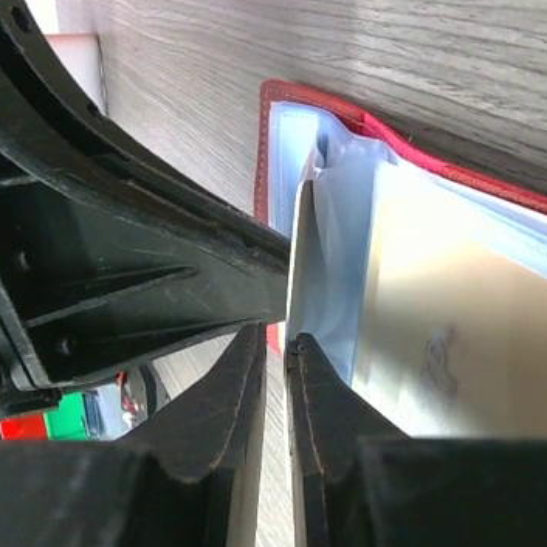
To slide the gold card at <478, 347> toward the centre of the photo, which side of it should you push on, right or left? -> right
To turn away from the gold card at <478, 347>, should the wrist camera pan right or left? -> left
